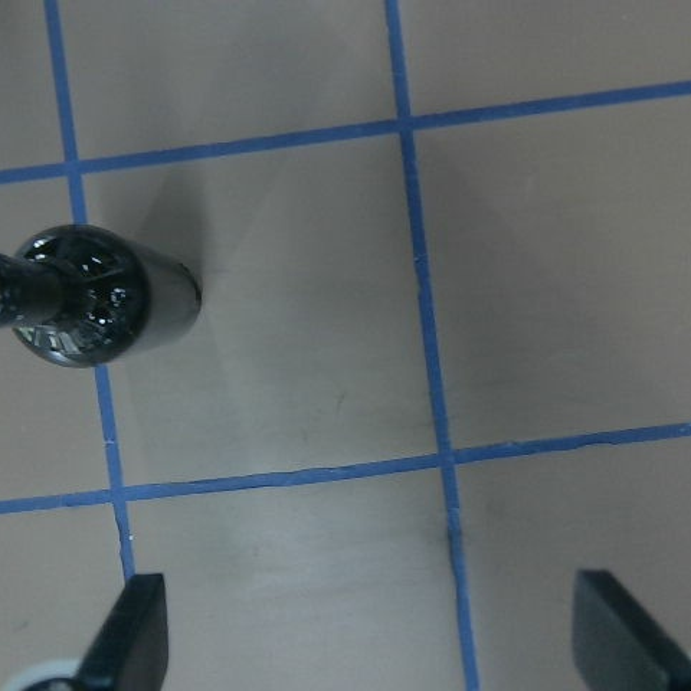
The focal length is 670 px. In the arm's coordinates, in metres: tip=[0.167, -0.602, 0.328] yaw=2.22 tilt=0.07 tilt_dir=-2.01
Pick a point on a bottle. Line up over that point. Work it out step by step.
Bottle: at (81, 294)
Spot straight below the gripper: (345, 406)
Offset right in the picture: about -0.121 m
Offset up in the picture: about 0.077 m
Picture right, in the arm's axes = (cos(yaw), sin(yaw)) = (cos(2.22), sin(2.22)) = (-0.605, 0.797)
Picture up, in the arm's axes = (-sin(yaw), cos(yaw)) = (-0.797, -0.605)
Move = offset right * picture right + offset up * picture up = -0.121 * (-0.605, 0.797) + 0.077 * (-0.797, -0.605) = (0.012, -0.143) m
Goal = tip + move = (0.167, -0.602) + (0.012, -0.143) = (0.179, -0.745) m
Length of the move = sqrt(0.012^2 + (-0.143)^2) = 0.144 m
Lined up already (within 0.02 m)? 0.144 >= 0.02, so no
